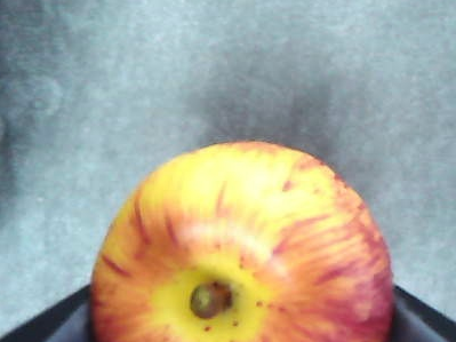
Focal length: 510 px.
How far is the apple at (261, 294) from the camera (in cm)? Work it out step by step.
Physical size ≈ 6.5 cm
Edge pixels: (92, 314), (391, 279)
Apparent size = sqrt((391 - 92)^2 + (314 - 279)^2) = 301 px
Depth = focal length * physical size / apparent size = 510 * 6.5 / 301 = 11.0 cm
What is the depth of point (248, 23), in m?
0.17
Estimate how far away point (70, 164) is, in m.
0.18
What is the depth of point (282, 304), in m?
0.10
